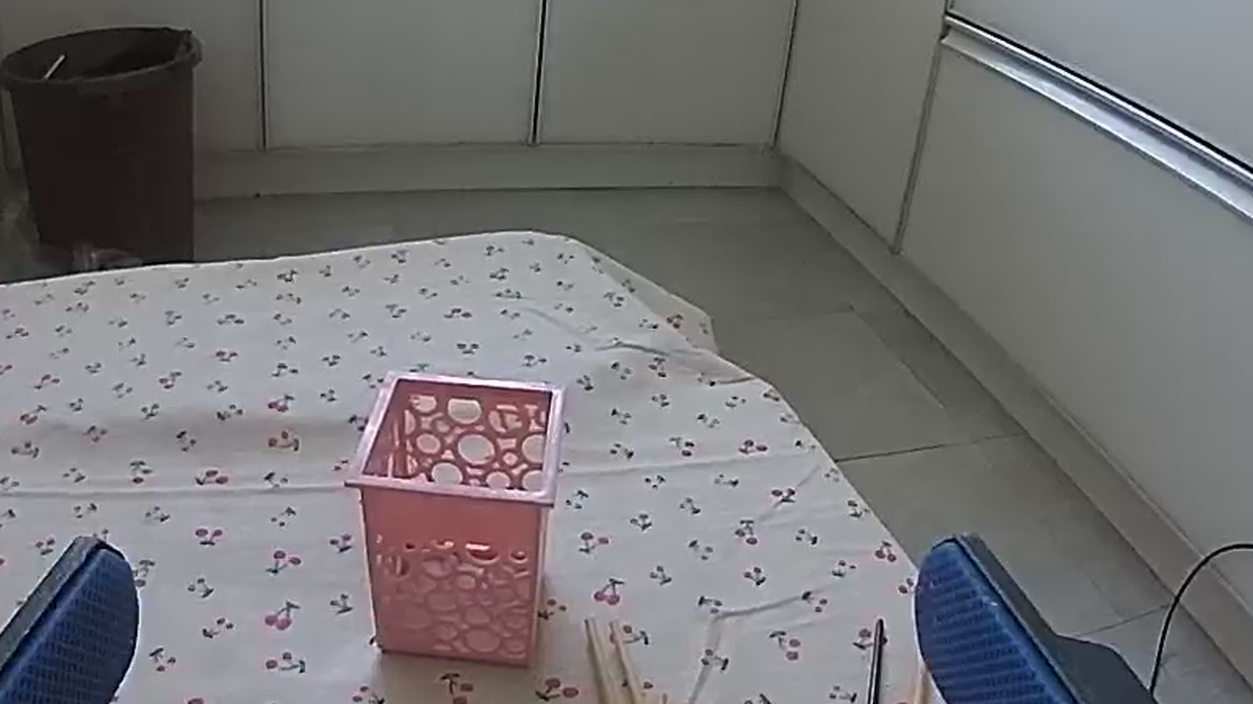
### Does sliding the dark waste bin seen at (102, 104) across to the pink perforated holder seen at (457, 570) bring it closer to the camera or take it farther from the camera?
closer

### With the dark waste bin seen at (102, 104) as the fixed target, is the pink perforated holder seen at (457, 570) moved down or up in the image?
up

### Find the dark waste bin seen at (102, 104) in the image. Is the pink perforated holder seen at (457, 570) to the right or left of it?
right

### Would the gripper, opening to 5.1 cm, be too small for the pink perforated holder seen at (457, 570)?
yep

